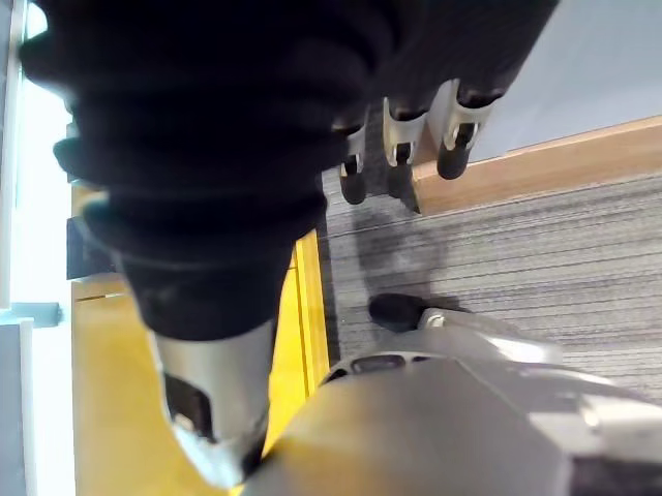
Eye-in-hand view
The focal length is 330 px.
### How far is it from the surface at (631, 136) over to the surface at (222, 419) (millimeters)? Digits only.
502

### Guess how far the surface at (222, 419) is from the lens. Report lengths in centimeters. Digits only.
7.4

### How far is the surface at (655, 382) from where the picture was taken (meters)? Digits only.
0.486

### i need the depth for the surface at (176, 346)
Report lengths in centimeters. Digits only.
6.3

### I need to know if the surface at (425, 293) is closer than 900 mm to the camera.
Yes

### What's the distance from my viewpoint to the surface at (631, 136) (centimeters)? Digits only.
36.0

